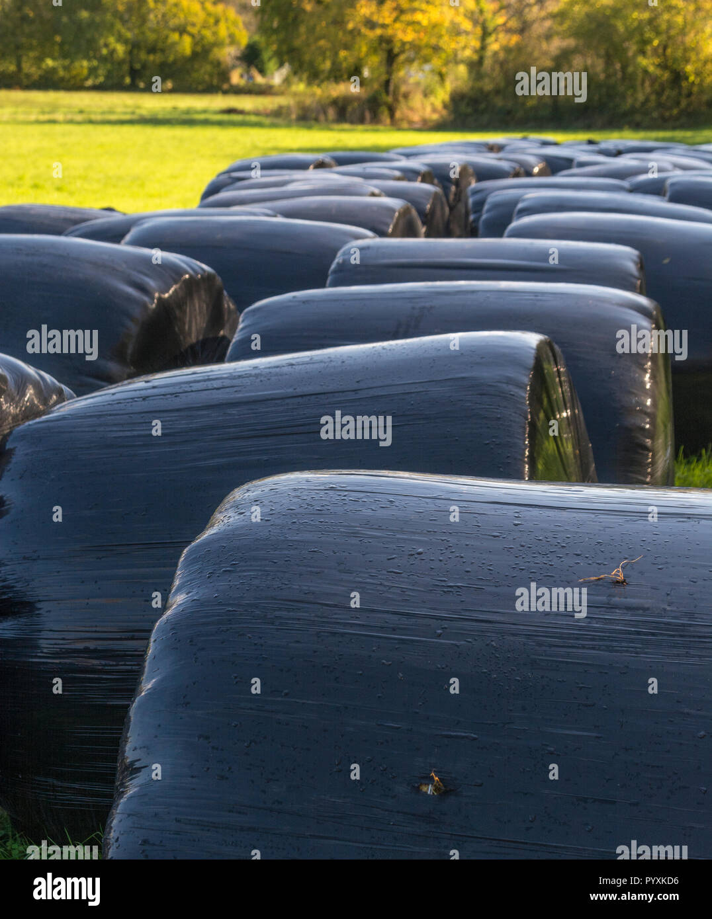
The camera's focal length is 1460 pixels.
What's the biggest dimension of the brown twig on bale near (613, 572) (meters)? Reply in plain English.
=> The maximum extent of the brown twig on bale near (613, 572) is roughly 0.11 m.
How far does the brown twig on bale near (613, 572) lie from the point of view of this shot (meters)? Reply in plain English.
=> The brown twig on bale near (613, 572) is at a depth of 2.39 m.
